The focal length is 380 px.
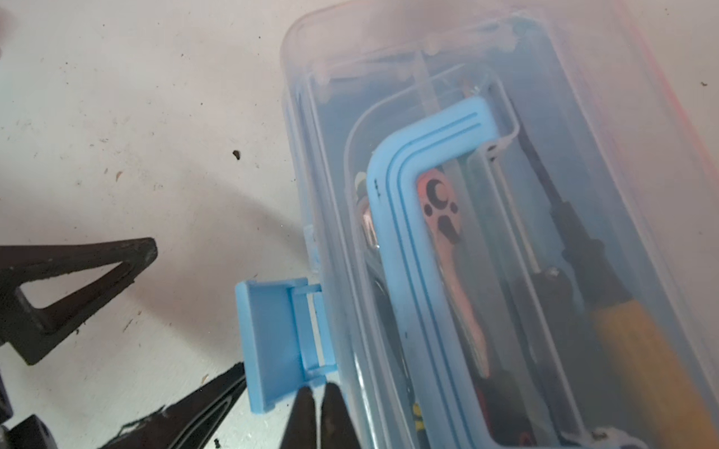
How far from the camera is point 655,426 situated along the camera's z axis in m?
0.154

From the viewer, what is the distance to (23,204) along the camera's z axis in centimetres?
27.8

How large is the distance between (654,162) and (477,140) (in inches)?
7.68

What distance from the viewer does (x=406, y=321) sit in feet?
0.445

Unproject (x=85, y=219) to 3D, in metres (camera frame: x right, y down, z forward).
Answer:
(-0.218, -0.004, 0.274)

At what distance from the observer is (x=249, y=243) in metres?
0.268

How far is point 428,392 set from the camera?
0.431ft

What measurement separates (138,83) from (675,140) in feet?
1.331

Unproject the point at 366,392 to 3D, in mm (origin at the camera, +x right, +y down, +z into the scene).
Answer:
(1, 56, 141)

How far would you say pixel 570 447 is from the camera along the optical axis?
13.1 centimetres

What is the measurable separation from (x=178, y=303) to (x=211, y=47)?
0.660 ft

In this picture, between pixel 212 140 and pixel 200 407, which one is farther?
pixel 212 140

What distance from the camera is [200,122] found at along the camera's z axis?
288mm

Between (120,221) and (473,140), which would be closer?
(473,140)

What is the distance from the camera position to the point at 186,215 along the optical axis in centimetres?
27.3

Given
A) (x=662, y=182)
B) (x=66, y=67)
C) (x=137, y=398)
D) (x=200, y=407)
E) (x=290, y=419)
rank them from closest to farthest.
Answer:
(x=290, y=419) → (x=200, y=407) → (x=137, y=398) → (x=662, y=182) → (x=66, y=67)

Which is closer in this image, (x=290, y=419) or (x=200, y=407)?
(x=290, y=419)

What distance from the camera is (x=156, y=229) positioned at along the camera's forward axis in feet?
0.890

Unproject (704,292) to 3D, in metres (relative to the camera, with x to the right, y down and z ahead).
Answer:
(0.201, 0.036, 0.255)

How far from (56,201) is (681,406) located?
387 millimetres

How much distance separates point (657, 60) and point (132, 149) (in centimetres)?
40.1

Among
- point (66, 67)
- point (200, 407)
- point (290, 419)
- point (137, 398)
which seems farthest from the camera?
point (66, 67)

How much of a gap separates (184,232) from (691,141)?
355 mm
